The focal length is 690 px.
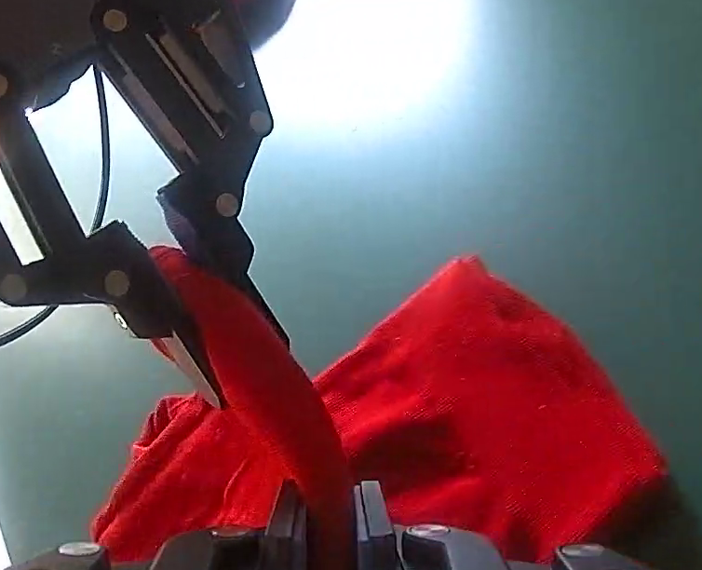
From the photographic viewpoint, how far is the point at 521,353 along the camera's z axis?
0.242m

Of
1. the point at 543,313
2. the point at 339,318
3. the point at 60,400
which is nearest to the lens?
the point at 543,313

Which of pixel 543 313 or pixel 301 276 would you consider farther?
pixel 301 276

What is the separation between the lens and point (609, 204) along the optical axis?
10.20 inches

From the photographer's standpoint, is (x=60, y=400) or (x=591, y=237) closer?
(x=591, y=237)

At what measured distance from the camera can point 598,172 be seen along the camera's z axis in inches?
10.60

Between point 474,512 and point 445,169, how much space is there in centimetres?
16.1

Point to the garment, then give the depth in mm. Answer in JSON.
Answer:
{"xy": [477, 405], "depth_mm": 239}

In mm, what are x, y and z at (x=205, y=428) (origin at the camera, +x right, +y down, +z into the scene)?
(-58, 57, 269)

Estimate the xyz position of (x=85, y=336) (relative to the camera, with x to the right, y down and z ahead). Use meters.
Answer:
(-0.172, 0.031, 0.425)

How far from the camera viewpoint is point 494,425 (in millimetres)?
233

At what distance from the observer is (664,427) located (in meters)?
0.206

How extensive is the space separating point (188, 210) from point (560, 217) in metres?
0.145

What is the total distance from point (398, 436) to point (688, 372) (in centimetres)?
10.4

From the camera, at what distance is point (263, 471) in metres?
0.248

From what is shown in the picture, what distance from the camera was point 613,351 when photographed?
0.230 meters

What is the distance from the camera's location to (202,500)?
256mm

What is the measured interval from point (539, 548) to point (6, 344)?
0.444 metres
